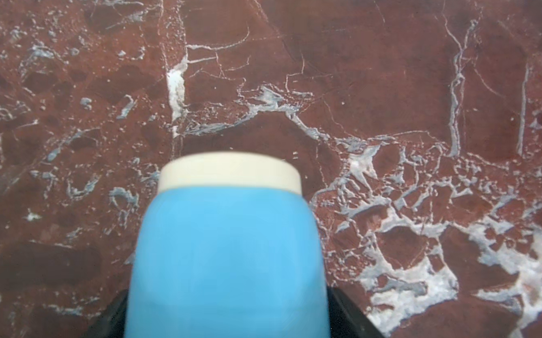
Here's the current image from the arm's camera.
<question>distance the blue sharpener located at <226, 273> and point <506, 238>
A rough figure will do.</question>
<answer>18 centimeters</answer>
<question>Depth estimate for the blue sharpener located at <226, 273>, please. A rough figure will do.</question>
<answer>7 centimeters</answer>
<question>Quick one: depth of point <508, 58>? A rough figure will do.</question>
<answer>21 centimeters</answer>
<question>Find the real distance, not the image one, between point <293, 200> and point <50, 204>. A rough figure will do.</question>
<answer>14 centimeters</answer>
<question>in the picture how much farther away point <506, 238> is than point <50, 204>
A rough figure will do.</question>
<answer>4 centimeters</answer>
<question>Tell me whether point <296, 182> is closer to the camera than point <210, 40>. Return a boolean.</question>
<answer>true</answer>
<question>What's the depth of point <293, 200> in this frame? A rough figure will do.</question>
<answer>8 centimeters</answer>
